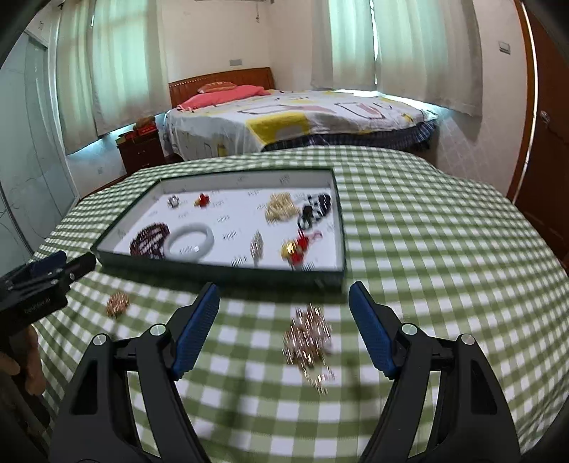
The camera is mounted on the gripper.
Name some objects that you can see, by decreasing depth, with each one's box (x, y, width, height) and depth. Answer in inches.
1. red pillow: [198, 81, 39, 13], 75.4 in
2. red pillow: [177, 85, 94, 26], 70.7 in
3. bed: [165, 68, 272, 92], 24.9 in
4. red and gold ornament: [194, 193, 16, 15], 13.2 in
5. brown hair tie: [130, 223, 40, 36], 10.5 in
6. green and white tray: [91, 168, 255, 122], 9.8 in
7. silver hair clip: [250, 230, 14, 36], 9.7 in
8. white bangle: [163, 223, 51, 39], 9.7 in
9. red and gold ornament: [281, 230, 41, 37], 9.0 in

